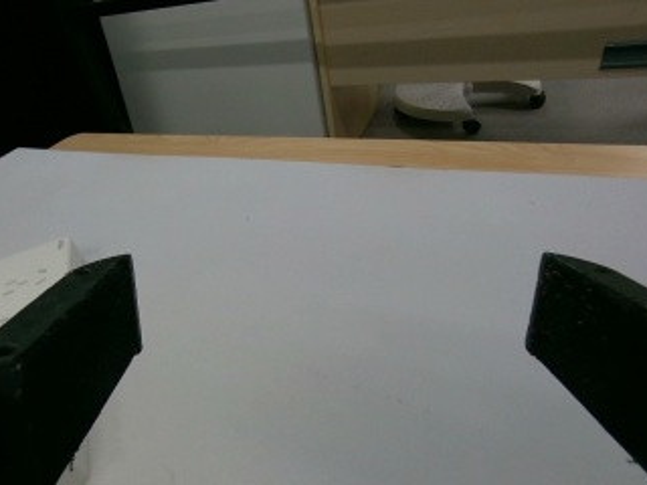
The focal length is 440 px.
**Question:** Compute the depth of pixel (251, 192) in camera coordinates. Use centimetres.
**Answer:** About 41.5cm from the camera.

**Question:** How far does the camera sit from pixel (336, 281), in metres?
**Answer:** It's about 0.303m away.

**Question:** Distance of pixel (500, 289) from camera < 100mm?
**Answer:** no

